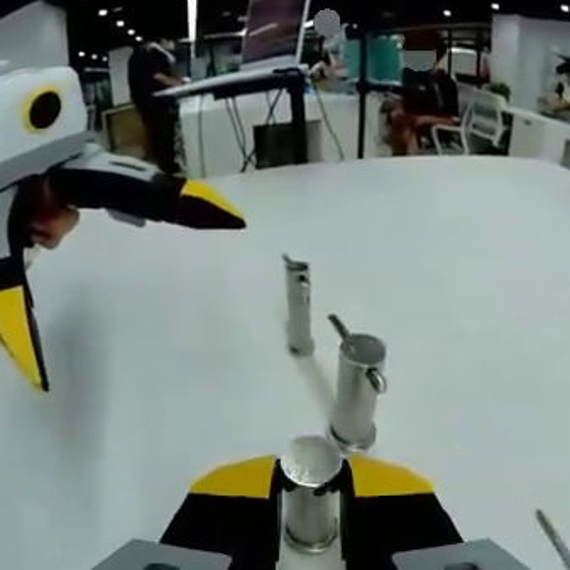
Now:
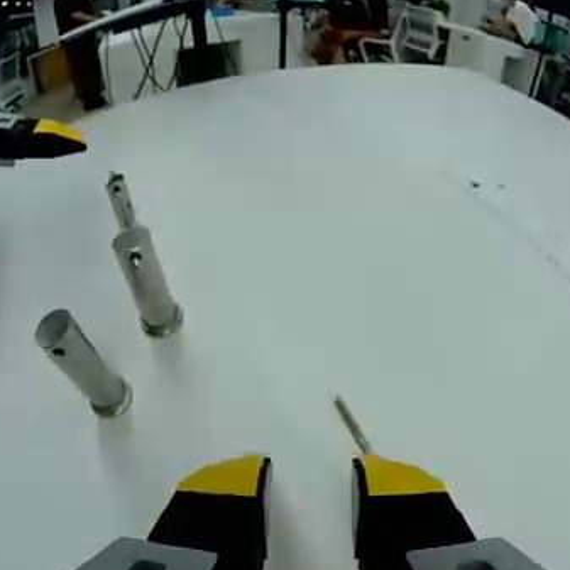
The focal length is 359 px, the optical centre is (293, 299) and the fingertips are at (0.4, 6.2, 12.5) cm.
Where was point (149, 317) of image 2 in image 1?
[342, 429]
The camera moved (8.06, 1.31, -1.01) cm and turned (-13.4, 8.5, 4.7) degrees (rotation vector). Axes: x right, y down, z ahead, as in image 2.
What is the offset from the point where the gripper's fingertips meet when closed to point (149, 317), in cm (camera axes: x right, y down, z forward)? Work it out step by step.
In image 1: (342, 429)
Lens distortion: too large to triangulate
Depth by eye ≈ 18.8 cm
Right of the camera ≈ -8.0 cm
Down from the camera ≈ 1.0 cm
From the fingertips = (right, down, depth) - fingertips = (-8.0, 1.0, 18.8) - (0.4, 6.2, 12.5) = (-8.4, -5.2, 6.3) cm
Between the fingers? no
